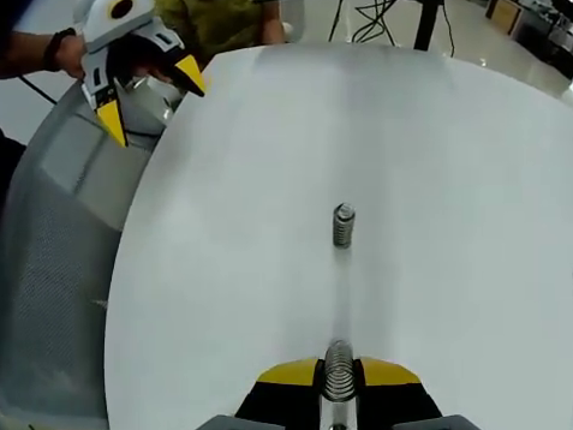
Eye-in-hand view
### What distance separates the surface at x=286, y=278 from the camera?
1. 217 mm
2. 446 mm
1

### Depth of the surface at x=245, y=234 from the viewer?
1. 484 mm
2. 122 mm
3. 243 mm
3

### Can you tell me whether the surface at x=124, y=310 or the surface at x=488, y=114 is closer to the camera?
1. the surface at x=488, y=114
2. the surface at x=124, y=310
2

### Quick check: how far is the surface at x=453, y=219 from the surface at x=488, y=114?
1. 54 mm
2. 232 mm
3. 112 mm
2

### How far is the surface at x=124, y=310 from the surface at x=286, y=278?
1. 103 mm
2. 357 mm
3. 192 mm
3

